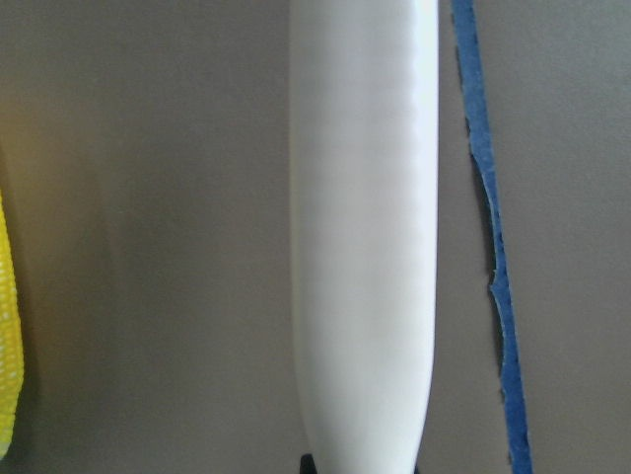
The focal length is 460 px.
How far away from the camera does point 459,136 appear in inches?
8.50

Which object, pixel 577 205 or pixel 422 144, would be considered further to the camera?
pixel 577 205

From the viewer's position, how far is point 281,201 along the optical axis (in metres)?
0.23

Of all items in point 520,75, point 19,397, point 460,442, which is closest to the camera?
point 520,75

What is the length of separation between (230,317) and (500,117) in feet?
0.55

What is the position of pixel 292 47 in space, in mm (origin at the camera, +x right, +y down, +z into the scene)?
(-7, -51, 125)

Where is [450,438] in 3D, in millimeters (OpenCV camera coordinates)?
(68, 103, 232)

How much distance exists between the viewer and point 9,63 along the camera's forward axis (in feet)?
0.77

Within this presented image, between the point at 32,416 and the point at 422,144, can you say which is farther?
the point at 32,416

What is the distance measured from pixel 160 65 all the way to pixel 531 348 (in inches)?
9.09

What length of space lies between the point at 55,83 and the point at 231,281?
0.445 ft

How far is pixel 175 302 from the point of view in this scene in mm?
241

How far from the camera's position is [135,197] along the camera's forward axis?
236 mm

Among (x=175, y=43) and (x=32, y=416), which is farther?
(x=32, y=416)

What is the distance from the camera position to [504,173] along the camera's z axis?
0.707 feet

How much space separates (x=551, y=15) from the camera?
207 mm

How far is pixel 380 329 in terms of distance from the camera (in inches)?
4.35

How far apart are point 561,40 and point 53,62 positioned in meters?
0.25

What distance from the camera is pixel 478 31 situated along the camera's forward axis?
8.26 inches

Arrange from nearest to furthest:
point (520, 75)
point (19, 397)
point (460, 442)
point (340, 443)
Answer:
1. point (340, 443)
2. point (520, 75)
3. point (460, 442)
4. point (19, 397)

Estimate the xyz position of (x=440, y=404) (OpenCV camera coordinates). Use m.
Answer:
(0.063, 0.085, 0.231)

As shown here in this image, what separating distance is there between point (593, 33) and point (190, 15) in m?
0.19

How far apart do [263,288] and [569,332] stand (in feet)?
0.50
